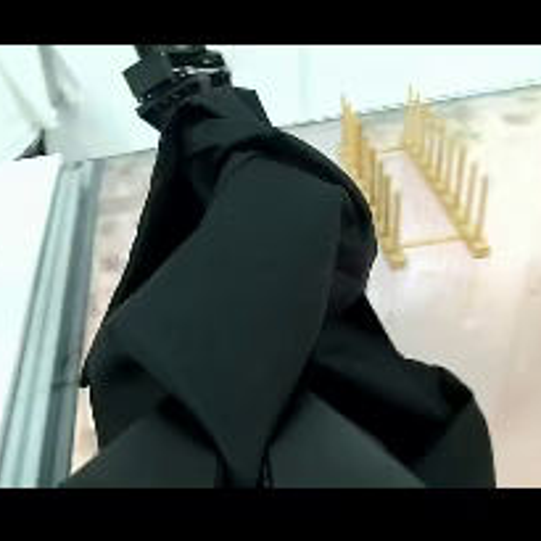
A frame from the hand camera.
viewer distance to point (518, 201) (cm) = 75
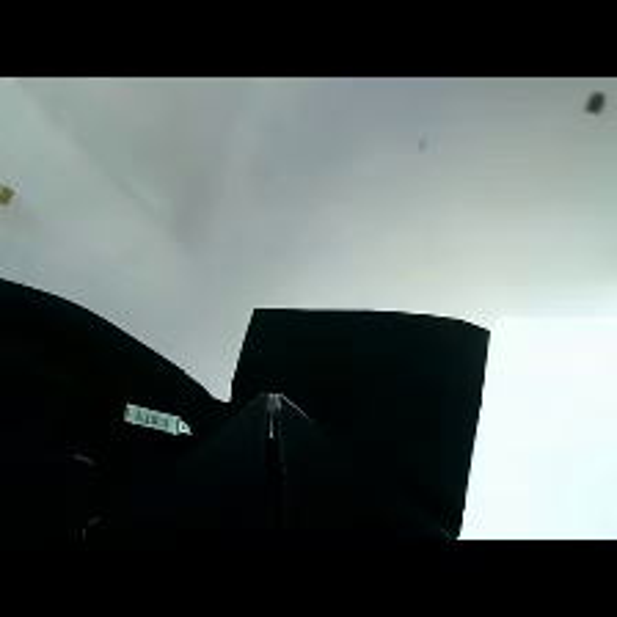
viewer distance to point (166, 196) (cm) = 63
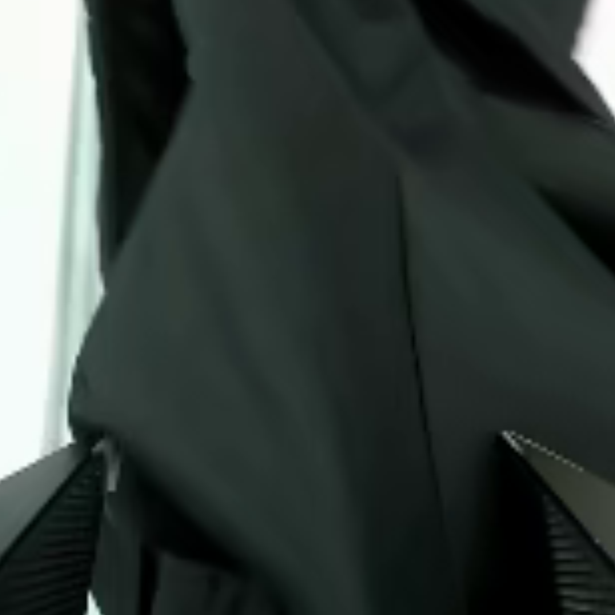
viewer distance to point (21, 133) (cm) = 76
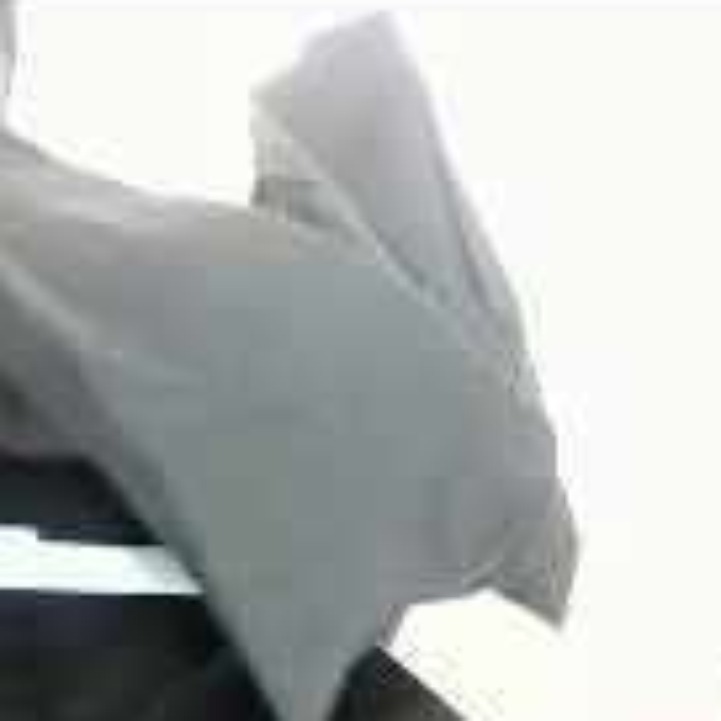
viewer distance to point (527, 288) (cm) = 44
